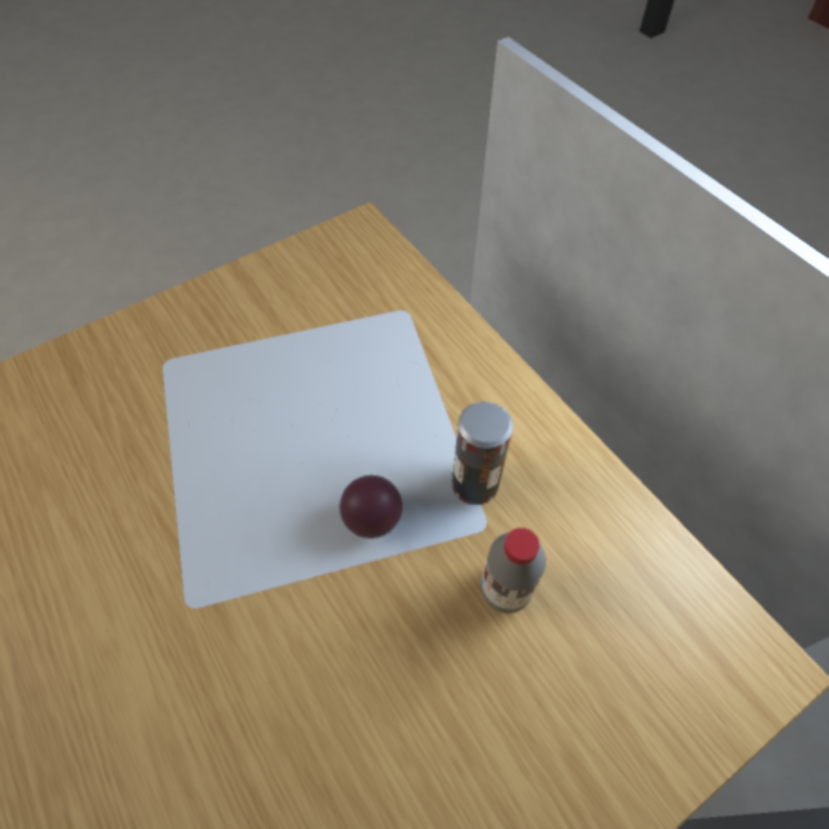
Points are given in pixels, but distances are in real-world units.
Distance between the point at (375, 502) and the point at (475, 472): 4 inches
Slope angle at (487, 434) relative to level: 2 degrees
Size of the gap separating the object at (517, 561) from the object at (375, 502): 4 inches
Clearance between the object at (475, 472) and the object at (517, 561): 3 inches
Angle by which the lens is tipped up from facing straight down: 33 degrees
